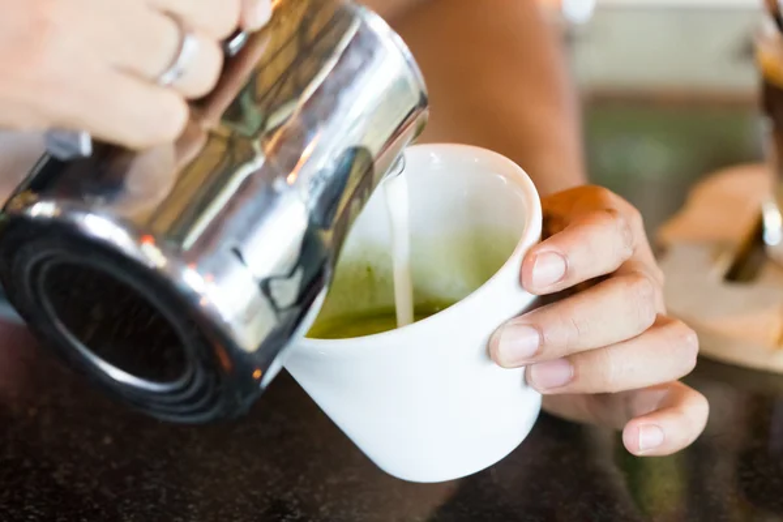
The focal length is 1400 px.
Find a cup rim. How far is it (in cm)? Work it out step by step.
Pixel: (513, 256)
Opposite edges: (296, 350), (526, 175)
Size in pixels = √((526 − 296)² + (350 − 175)²) = 289 px
True size ≈ 9.4 cm
Depth = focal length × true size ÷ size in pixels = 1400 × 9.4 ÷ 289 = 45.5 cm
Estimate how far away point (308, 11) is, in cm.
40.8
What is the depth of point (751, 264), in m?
0.650
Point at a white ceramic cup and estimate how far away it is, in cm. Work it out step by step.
Pixel: (443, 351)
Opposite edges: (398, 476), (471, 148)
Size in pixels = √((471 − 398)² + (476 − 148)²) = 336 px
True size ≈ 11.4 cm
Depth = focal length × true size ÷ size in pixels = 1400 × 11.4 ÷ 336 = 47.5 cm
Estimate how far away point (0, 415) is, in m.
0.575
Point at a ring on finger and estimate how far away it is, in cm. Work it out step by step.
Pixel: (180, 55)
Opposite edges: (167, 86), (188, 30)
Size in pixels = √((188 − 167)² + (86 − 30)²) = 60 px
True size ≈ 1.6 cm
Depth = focal length × true size ÷ size in pixels = 1400 × 1.6 ÷ 60 = 37.3 cm
